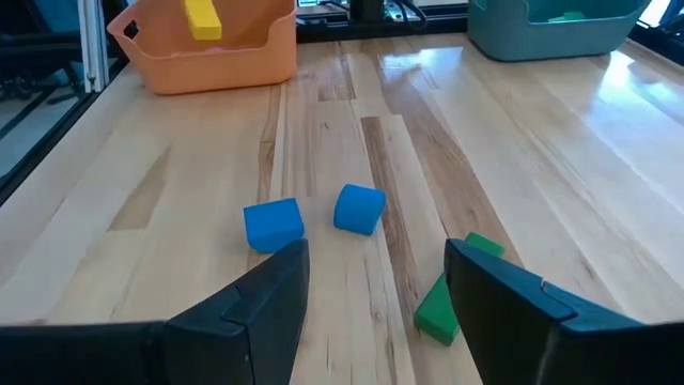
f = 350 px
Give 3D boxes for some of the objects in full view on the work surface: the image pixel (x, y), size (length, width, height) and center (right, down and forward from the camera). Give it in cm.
blue cube: [358, 209]; [3.2, 3.1, 2.0]; [1.3, 1.3, 25.9] cm

